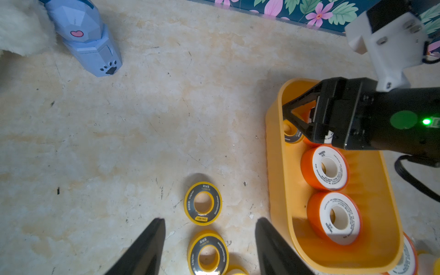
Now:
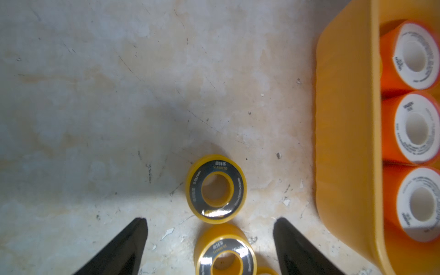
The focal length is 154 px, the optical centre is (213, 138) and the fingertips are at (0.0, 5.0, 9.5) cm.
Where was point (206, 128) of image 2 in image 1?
[198, 165]
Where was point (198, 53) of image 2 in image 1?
[195, 121]
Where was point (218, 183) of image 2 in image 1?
[204, 199]
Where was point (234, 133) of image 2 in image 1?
[216, 168]
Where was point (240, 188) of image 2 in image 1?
[218, 203]
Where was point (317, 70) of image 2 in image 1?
[266, 131]
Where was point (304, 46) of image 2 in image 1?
[259, 116]
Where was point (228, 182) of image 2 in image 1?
[211, 198]
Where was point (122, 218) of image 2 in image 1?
[141, 222]
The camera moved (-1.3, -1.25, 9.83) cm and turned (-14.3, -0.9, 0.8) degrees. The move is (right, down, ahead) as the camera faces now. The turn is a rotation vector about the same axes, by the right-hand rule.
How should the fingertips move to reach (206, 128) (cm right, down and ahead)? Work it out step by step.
Match in image 1: (198, 165)
Lens distortion: small
Without the rotation = (198, 165) rotated by (14.3, 0.9, -0.8) degrees = (201, 126)
Disparity in x = 201 - 206 = -5 px, too small to triangulate
Estimated depth ≈ 15.3 cm
Right of the camera = (x - centre x) × depth / focal length = (206 - 213) × 15.3 / 154 = -0.7 cm
Down from the camera = (y - centre y) × depth / focal length = (128 - 138) × 15.3 / 154 = -1.0 cm
From the fingertips = (right, down, depth) - fingertips = (-0.7, -1.0, 15.3) - (0.0, 5.0, 9.5) = (-0.7, -6.0, 5.8) cm
Is that point where the fingertips would close? no
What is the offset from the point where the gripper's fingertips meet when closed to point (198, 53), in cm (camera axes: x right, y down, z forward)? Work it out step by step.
Match in image 1: (195, 121)
Lens distortion: small, but non-square pixels can throw off triangulation
Estimated depth ≈ 15.6 cm
Right of the camera ≈ -1.5 cm
Down from the camera ≈ -8.0 cm
From the fingertips = (right, down, depth) - fingertips = (-1.5, -8.0, 15.6) - (0.0, 5.0, 9.5) = (-1.5, -13.0, 6.1) cm
Is that point where the fingertips would close? no
